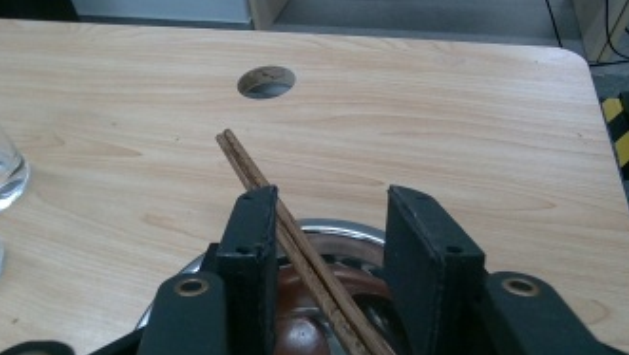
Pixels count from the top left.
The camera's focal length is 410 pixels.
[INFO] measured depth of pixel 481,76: 33.4 centimeters
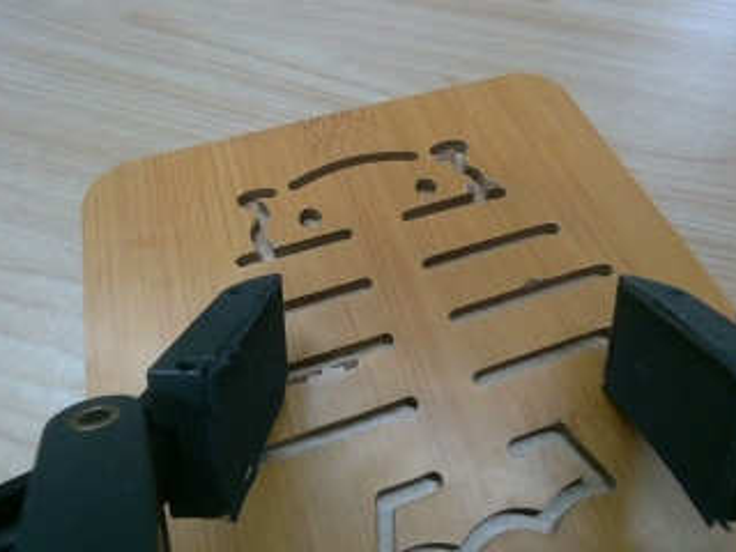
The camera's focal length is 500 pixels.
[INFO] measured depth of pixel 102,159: 14.6 centimeters
